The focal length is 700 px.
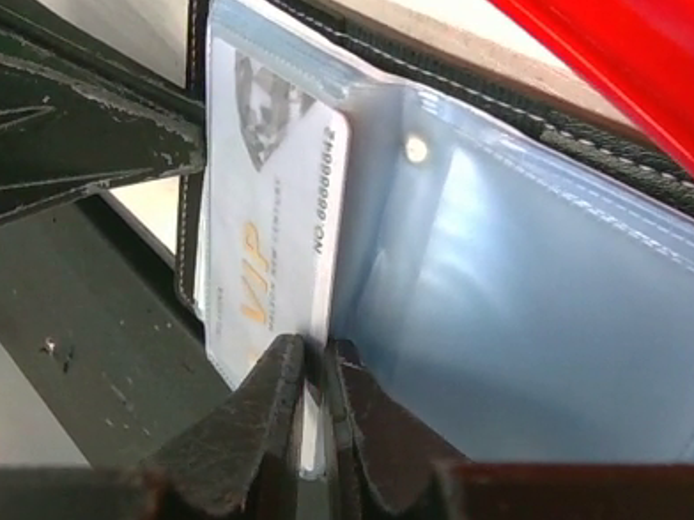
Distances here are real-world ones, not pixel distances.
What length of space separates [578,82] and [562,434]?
62 mm

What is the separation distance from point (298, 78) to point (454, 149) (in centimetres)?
3.4

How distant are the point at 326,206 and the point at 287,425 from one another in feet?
0.161

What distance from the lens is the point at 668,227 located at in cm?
10.4

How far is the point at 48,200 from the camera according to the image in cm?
17.2

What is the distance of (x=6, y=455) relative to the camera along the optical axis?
0.437 m

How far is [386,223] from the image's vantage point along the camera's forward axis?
0.142 meters

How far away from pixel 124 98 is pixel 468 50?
0.267 ft

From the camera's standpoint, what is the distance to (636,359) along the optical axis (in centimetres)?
11.4

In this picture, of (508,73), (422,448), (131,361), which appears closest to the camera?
(422,448)

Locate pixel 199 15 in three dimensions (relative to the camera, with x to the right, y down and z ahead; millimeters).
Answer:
(-35, -59, 166)

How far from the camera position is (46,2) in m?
0.223

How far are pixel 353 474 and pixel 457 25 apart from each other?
0.079 m

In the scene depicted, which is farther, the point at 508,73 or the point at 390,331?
the point at 390,331

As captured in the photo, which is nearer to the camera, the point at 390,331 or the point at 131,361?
the point at 390,331

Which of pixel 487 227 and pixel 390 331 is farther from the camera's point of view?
pixel 390 331

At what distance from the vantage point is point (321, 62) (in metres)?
0.136

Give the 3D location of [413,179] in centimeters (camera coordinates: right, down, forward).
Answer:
(1.3, -1.5, 13.5)

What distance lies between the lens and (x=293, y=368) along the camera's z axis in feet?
0.406

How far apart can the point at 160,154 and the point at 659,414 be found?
0.122m

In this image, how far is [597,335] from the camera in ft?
0.384

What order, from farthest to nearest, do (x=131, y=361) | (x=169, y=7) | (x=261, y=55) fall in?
1. (x=131, y=361)
2. (x=169, y=7)
3. (x=261, y=55)

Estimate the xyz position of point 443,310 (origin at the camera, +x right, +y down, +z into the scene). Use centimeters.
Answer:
(1.9, 1.0, 13.9)
